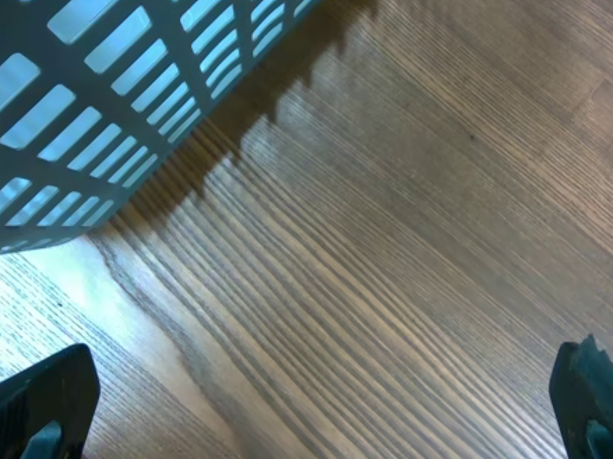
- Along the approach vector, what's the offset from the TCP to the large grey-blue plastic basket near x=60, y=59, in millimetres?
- 68 mm
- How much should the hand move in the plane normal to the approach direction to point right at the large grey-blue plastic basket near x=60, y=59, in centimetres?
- 7.8 cm left, 5.4 cm up
